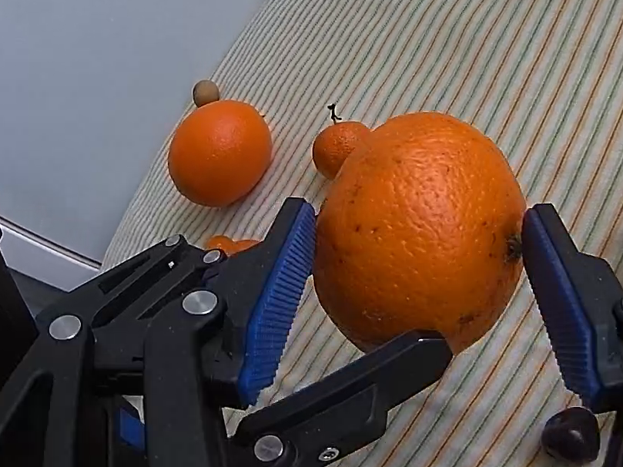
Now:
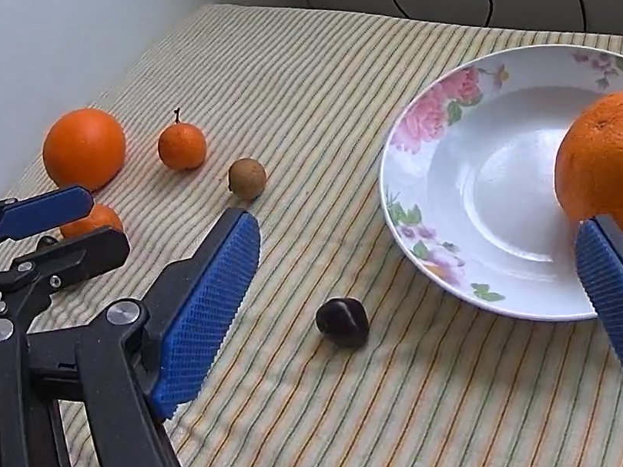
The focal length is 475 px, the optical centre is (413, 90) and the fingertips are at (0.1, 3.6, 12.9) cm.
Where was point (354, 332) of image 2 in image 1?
[582, 449]
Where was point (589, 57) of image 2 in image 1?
out of view
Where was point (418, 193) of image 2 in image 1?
out of view
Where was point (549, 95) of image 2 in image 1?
out of view
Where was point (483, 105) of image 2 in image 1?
out of view
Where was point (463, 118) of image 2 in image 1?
out of view
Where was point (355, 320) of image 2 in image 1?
[586, 441]
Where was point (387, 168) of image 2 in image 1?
out of view
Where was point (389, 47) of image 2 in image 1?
out of view
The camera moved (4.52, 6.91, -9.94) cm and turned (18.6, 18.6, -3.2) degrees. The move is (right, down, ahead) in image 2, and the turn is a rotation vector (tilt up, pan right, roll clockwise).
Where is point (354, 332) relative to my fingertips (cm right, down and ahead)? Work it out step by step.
Same point in image 1: (582, 449)
Lens distortion: too large to triangulate
Estimated depth: about 18.9 cm
Right of the camera: about -2.6 cm
Down from the camera: about 10.7 cm
Offset = (right, down, depth) - fingertips = (-2.6, 10.7, 18.9) - (0.1, 3.6, 12.9) = (-2.7, 7.1, 6.0) cm
Between the fingers? no
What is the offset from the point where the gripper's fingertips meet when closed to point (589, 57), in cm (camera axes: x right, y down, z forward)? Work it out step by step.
Same point in image 1: out of view, so can't triangulate
Estimated depth: about 28.0 cm
Right of the camera: about 10.9 cm
Down from the camera: about -2.1 cm
Offset = (right, down, depth) - fingertips = (10.9, -2.1, 28.0) - (0.1, 3.6, 12.9) = (10.8, -5.7, 15.1) cm
Between the fingers? no
